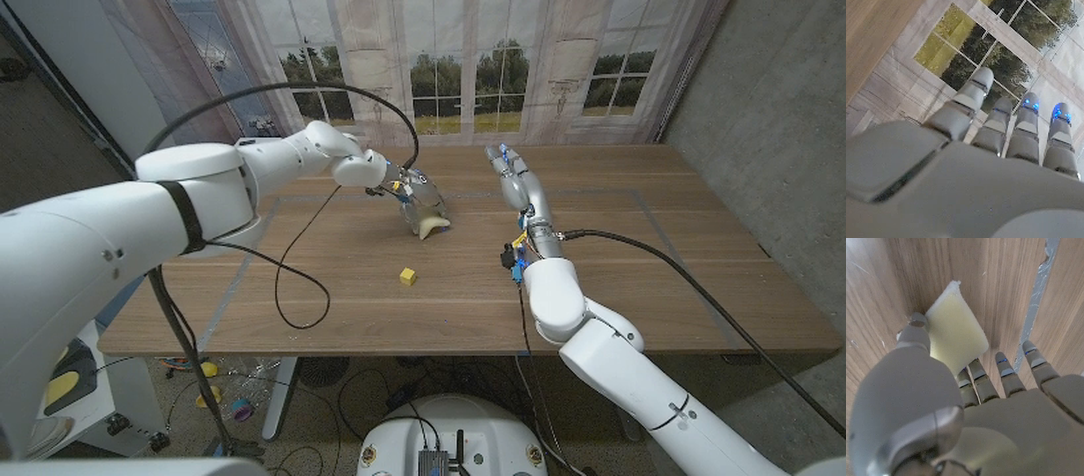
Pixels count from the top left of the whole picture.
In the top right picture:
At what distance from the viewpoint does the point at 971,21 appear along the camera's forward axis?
61.8cm

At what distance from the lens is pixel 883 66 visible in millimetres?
676

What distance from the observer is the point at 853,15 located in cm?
45.6

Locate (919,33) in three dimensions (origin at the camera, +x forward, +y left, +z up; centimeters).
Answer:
(64.4, 9.6, 18.3)

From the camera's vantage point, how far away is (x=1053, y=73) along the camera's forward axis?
0.607m

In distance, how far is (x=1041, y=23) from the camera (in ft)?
1.928

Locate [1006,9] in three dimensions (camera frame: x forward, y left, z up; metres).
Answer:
(0.598, -0.094, 0.239)

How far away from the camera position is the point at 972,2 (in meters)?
0.609

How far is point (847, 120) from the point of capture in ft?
2.361

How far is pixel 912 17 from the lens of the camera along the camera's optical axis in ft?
2.097

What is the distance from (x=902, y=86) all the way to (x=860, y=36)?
6.88 inches

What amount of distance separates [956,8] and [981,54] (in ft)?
0.363

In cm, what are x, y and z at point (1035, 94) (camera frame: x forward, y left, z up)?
(62.8, -17.5, 5.7)

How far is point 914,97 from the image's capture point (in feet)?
2.233
